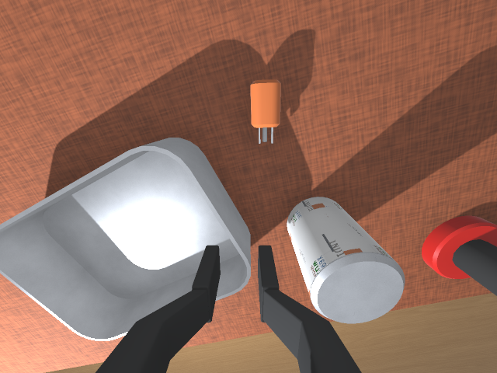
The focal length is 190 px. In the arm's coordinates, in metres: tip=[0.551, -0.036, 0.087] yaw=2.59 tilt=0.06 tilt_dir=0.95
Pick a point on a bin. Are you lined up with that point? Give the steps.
Bin: at (126, 239)
Spot straight below the gripper: (244, 178)
Offset right in the image ≈ -0.161 m
Offset up in the image ≈ -0.086 m
Image right, in the arm's axes = (cos(yaw), sin(yaw)) = (cos(2.59), sin(2.59)) = (-0.852, 0.524)
Image up, in the arm's axes = (-sin(yaw), cos(yaw)) = (-0.524, -0.852)
Move = offset right · image right + offset up · image up = -0.161 · (-0.852, 0.524) + (-0.086) · (-0.524, -0.852) = (0.182, -0.011) m
Goal = tip + move = (0.551, -0.036) + (0.182, -0.011) = (0.733, -0.047) m
Distance to move = √(0.182² + (-0.011)²) = 0.182 m
Lined up (within 0.02 m)? 0.182 ≥ 0.02, so no
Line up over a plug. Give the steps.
Plug: at (265, 106)
Spot straight below the gripper: (244, 178)
Offset right in the image ≈ 0.022 m
Offset up in the image ≈ 0.079 m
Image right, in the arm's axes = (cos(yaw), sin(yaw)) = (cos(2.59), sin(2.59)) = (-0.852, 0.524)
Image up, in the arm's axes = (-sin(yaw), cos(yaw)) = (-0.524, -0.852)
Move = offset right · image right + offset up · image up = 0.022 · (-0.852, 0.524) + 0.079 · (-0.524, -0.852) = (-0.060, -0.056) m
Goal = tip + move = (0.551, -0.036) + (-0.060, -0.056) = (0.491, -0.092) m
Distance to move = √((-0.060)² + (-0.056)²) = 0.082 m
Lined up already (within 0.02 m)? 0.082 ≥ 0.02, so no
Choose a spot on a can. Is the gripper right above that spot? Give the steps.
Can: at (342, 263)
Spot straight below the gripper: (244, 178)
Offset right in the image ≈ 0.074 m
Offset up in the image ≈ -0.031 m
Image right, in the arm's axes = (cos(yaw), sin(yaw)) = (cos(2.59), sin(2.59)) = (-0.852, 0.524)
Image up, in the arm's axes = (-sin(yaw), cos(yaw)) = (-0.524, -0.852)
Move = offset right · image right + offset up · image up = 0.074 · (-0.852, 0.524) + (-0.031) · (-0.524, -0.852) = (-0.047, 0.065) m
Goal = tip + move = (0.551, -0.036) + (-0.047, 0.065) = (0.504, 0.029) m
Distance to move = √((-0.047)² + 0.065²) = 0.080 m
Lined up (within 0.02 m)? 0.080 ≥ 0.02, so no
